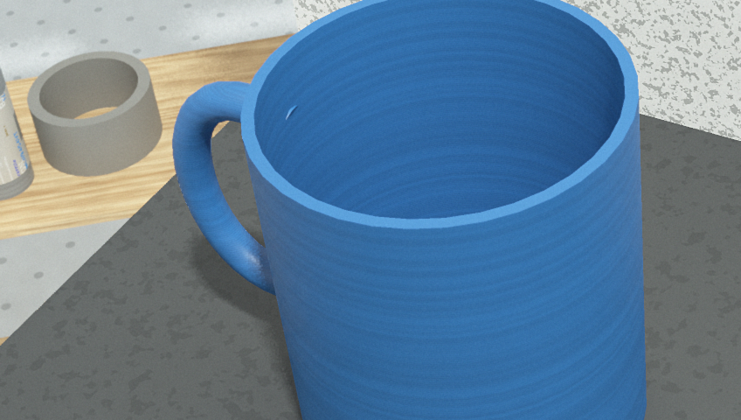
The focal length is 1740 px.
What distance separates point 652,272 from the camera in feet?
1.574

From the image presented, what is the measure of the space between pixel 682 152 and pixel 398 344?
6.66 inches

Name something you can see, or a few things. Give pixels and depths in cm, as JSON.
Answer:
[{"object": "mug", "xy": [432, 150], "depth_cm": 45.1}]

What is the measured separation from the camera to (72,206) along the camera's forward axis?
4.214ft

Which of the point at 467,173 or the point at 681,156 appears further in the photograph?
the point at 681,156

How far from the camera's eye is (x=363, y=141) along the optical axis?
441 mm

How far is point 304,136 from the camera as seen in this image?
1.393ft

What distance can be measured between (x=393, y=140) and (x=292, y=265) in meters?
0.072

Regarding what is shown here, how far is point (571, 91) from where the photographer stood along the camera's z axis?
421 millimetres

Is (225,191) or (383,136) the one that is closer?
(383,136)

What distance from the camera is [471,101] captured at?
0.440 metres

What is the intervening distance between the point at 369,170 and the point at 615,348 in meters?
0.085

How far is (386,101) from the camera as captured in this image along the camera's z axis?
437mm

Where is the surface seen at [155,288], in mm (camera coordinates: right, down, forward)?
(-62, 23, 499)

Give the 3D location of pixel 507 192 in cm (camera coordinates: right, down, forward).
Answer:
(3.6, -0.5, 45.7)

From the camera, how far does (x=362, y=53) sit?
0.425 meters

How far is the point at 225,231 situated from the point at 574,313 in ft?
0.370

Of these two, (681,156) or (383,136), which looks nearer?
(383,136)
